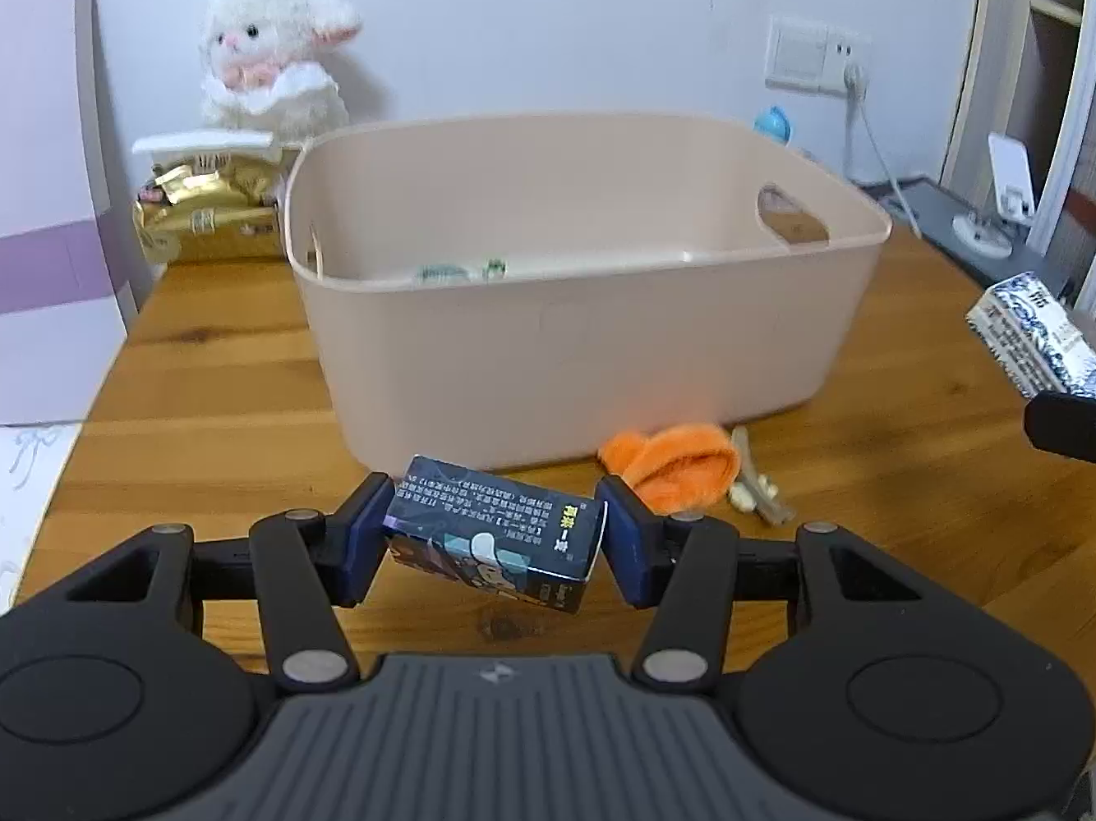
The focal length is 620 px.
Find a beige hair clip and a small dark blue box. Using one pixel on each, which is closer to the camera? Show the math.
Beige hair clip: at (759, 492), depth: about 27.5 cm
Small dark blue box: at (496, 533), depth: about 13.2 cm
Compare the depths: 13.2 < 27.5
Closer to the camera: small dark blue box
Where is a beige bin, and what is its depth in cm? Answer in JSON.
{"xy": [578, 332], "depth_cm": 23.9}
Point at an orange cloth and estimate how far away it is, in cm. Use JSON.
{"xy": [673, 463], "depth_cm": 28.3}
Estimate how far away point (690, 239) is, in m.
0.457
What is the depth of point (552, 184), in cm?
42.1
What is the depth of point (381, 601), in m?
0.243
